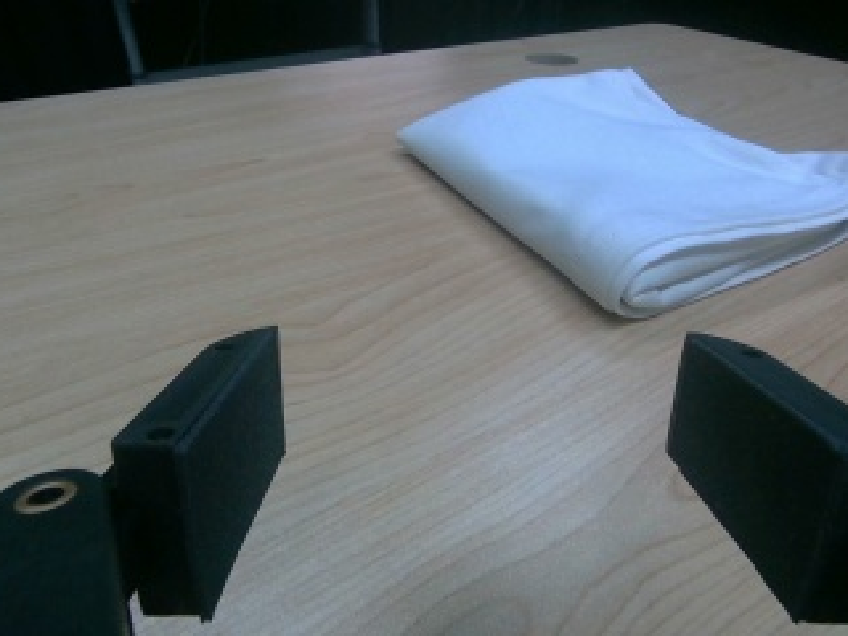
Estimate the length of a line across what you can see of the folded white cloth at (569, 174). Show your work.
Actual span ≈ 20.7 cm
Edge pixels: (412, 124), (814, 253)
Apparent span = √((814 - 412)² + (253 - 124)²) = 422 px
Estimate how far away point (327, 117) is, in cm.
39.2
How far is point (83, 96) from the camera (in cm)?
43.0
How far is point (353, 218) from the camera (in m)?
0.275
